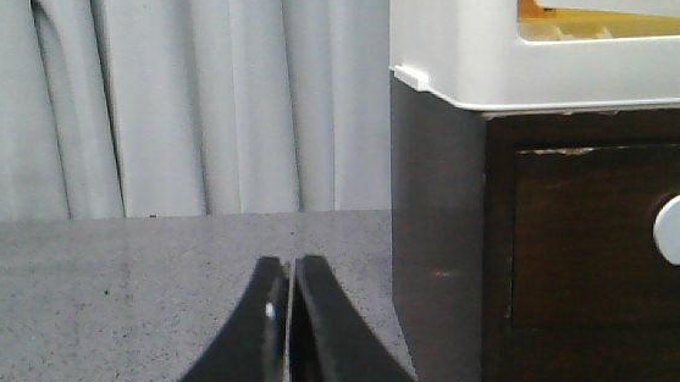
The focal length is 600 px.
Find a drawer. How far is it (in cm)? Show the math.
Location: (589, 267)
Edges: (595, 147), (595, 325)
Span in pixels = 325 − 147 = 178 px
Actual span ≈ 7.7 cm
Depth = focal length × actual span / span in pixels = 600 × 7.7 / 178 = 26.0 cm
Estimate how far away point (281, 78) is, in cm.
76.6
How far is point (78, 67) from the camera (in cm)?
75.2
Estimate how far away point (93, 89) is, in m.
0.761
